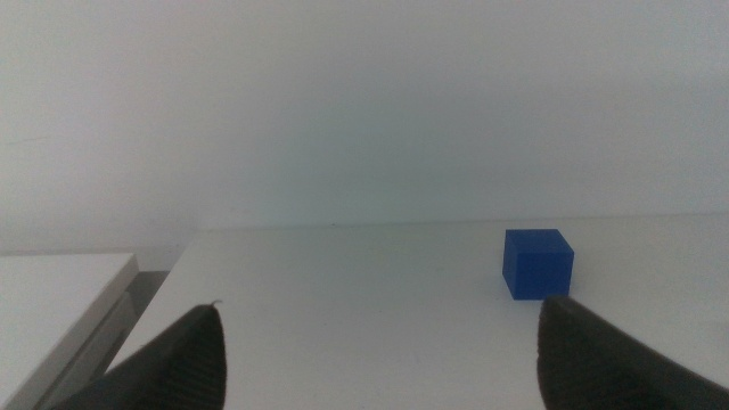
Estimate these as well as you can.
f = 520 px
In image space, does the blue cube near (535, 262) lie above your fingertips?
yes
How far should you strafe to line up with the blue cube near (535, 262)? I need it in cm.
right 15.0 centimeters
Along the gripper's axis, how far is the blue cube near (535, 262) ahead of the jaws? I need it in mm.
about 313 millimeters
